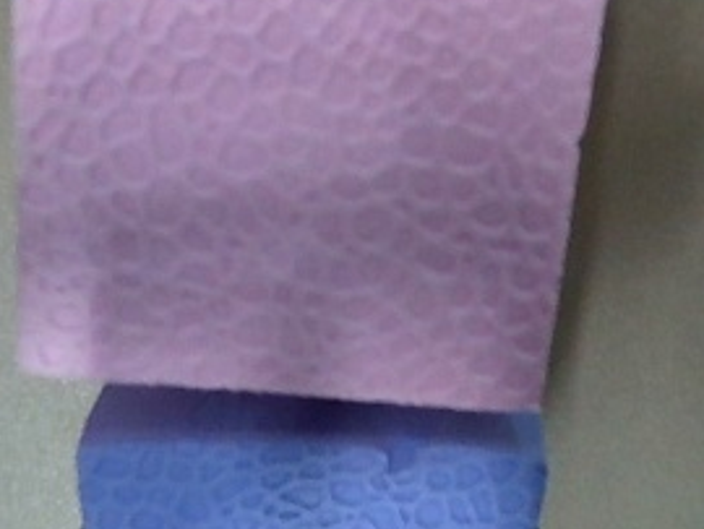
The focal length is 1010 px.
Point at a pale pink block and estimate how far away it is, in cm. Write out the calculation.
Location: (306, 66)
Opposite edges: (16, 95), (576, 152)
Size in pixels = √((576 − 16)² + (152 − 95)²) = 563 px
True size ≈ 5.8 cm
Depth = focal length × true size ÷ size in pixels = 1010 × 5.8 ÷ 563 = 10.4 cm
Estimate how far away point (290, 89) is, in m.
0.104
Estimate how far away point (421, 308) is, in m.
0.111
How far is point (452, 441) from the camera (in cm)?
12.1
